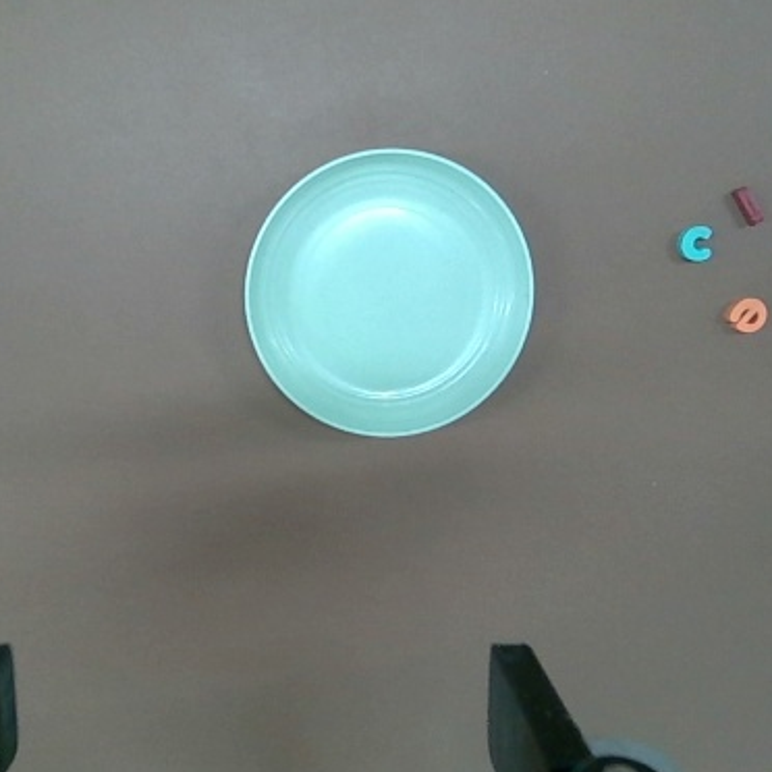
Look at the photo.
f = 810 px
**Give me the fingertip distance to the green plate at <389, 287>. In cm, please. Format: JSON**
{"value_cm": 42.3}

